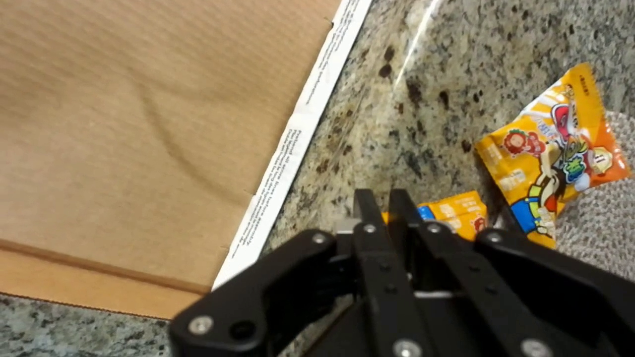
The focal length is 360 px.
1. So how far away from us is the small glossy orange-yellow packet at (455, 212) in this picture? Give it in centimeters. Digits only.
21.2
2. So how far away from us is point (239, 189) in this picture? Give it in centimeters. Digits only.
26.8
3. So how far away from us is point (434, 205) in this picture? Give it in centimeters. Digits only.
20.9
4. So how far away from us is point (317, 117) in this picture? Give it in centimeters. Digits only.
25.5
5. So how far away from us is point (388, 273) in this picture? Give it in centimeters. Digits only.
9.5
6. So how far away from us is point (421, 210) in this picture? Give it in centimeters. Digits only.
20.1
